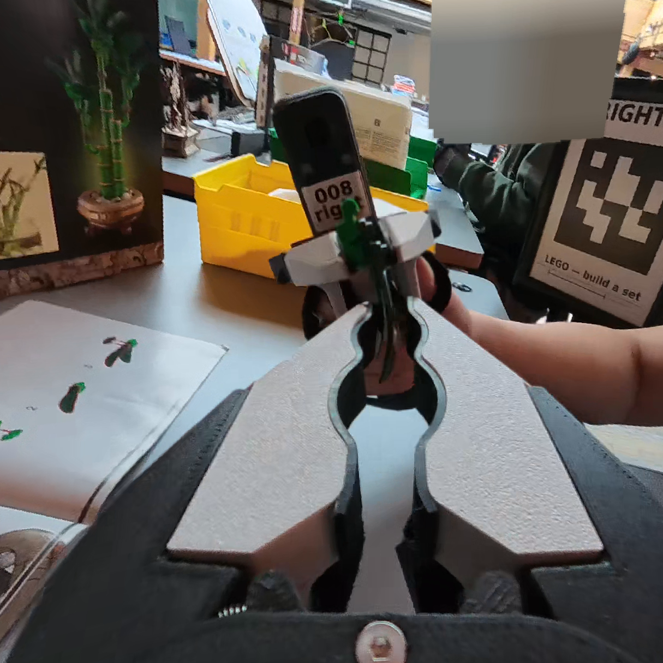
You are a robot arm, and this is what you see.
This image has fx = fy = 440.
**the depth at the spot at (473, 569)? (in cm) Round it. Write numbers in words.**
six centimetres

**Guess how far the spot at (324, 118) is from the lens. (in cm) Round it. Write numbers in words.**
twenty-seven centimetres

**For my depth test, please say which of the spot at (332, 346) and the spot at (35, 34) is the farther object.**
the spot at (35, 34)

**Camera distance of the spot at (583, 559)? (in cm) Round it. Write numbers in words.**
six centimetres

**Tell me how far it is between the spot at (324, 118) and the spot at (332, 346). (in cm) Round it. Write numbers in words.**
twenty centimetres

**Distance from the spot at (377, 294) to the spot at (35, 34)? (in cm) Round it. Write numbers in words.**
thirty-nine centimetres

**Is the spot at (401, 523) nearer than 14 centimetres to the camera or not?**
no

